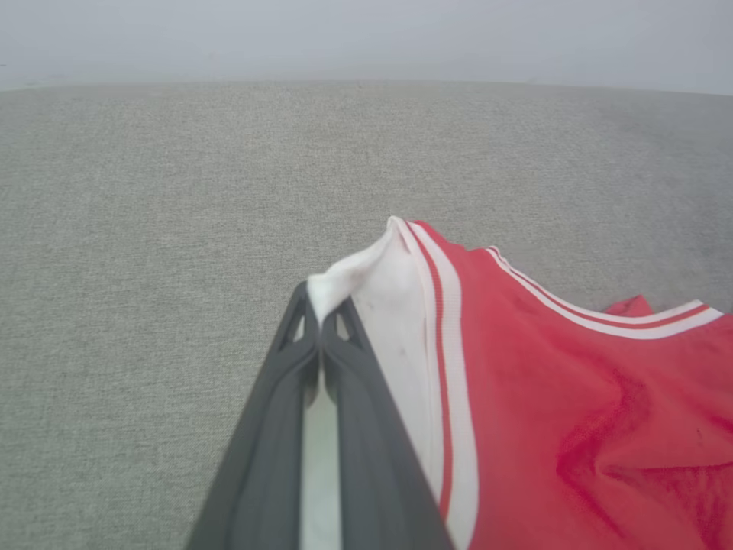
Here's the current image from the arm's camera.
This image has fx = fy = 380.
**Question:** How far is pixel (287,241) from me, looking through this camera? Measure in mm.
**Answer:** Looks like 242 millimetres.

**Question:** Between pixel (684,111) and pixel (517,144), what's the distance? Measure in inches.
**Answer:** Around 9.6 inches, point to point.

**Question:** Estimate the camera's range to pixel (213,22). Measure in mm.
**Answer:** Around 438 millimetres.

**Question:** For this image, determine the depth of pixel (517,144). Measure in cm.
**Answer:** Depth: 32.9 centimetres.

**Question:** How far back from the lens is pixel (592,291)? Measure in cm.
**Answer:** About 25.4 centimetres from the camera.

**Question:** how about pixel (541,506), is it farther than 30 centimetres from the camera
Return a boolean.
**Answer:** false

